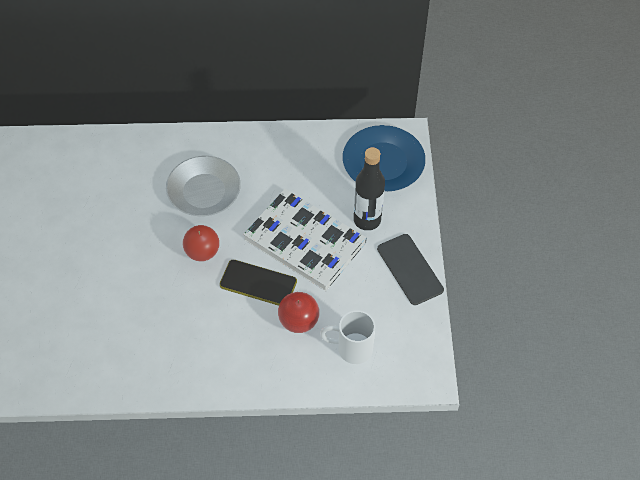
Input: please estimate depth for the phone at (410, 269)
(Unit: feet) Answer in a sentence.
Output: The camera is separated from the phone at (410, 269) by 7.2 feet.
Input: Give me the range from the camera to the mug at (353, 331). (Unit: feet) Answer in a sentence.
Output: The mug at (353, 331) appears at a camera distance of 6.9 feet.
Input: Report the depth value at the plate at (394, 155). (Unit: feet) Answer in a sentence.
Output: The plate at (394, 155) is at a depth of 7.7 feet.
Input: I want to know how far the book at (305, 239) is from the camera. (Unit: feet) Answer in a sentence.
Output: Along the camera's viewing axis, the book at (305, 239) is 7.3 feet out.
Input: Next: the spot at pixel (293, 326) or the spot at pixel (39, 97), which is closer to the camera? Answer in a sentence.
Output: Comparing the spot at pixel (293, 326) with the spot at pixel (39, 97), the nearer to the camera is the spot at pixel (293, 326).
